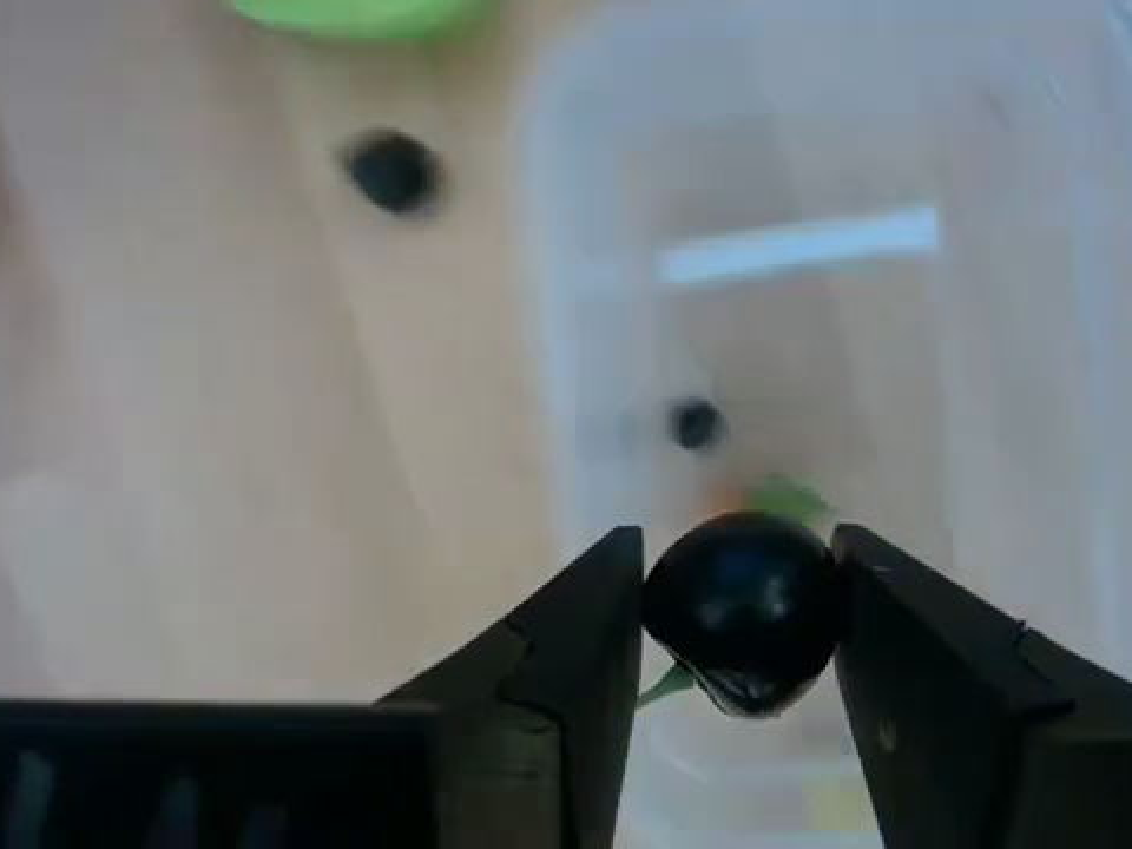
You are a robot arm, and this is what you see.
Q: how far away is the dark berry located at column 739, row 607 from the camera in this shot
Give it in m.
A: about 0.086 metres
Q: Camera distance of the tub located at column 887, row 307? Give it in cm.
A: about 22.5 centimetres
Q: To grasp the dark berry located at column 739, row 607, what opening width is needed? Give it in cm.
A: about 2.3 centimetres
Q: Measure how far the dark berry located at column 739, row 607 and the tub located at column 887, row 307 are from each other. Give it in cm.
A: about 16.1 centimetres
